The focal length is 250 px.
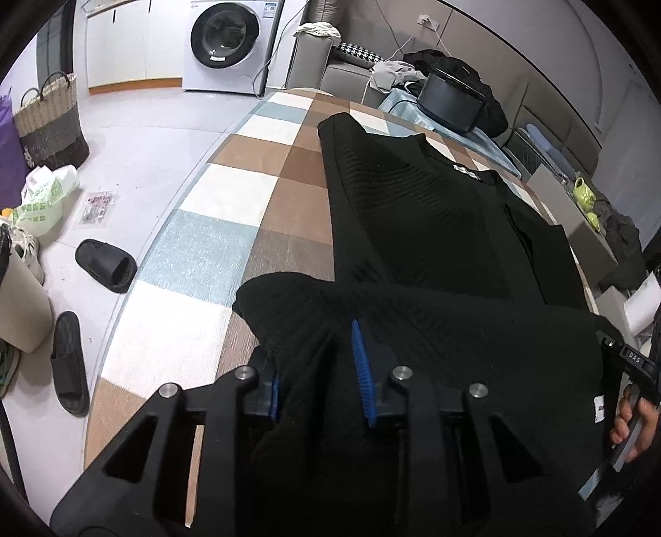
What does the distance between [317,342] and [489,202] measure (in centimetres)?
38.0

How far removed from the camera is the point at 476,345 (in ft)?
0.540

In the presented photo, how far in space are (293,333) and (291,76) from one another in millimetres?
1665

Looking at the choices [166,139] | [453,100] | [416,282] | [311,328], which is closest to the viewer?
[311,328]

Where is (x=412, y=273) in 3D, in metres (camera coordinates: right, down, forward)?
(0.078, 0.008, 0.206)

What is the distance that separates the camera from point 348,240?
20.1cm

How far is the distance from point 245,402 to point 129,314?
0.397ft

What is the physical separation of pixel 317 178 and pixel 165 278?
182mm

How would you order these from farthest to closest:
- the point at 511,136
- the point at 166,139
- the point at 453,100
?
1. the point at 511,136
2. the point at 166,139
3. the point at 453,100

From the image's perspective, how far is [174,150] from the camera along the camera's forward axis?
111.1cm

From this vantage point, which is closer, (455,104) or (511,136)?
(455,104)

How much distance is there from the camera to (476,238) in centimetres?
26.8

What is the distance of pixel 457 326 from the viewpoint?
16.8 centimetres

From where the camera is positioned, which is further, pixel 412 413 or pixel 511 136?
pixel 511 136

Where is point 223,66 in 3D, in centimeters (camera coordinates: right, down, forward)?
(-67.1, -138.2, 130.8)

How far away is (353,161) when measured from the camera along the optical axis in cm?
26.5

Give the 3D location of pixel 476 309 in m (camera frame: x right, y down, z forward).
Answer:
(0.130, 0.037, 0.180)

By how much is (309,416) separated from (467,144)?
1.149 m

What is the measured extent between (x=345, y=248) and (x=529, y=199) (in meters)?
0.596

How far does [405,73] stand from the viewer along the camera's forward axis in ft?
3.797

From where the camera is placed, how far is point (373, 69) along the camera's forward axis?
47.69 inches

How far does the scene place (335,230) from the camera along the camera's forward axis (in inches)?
8.35
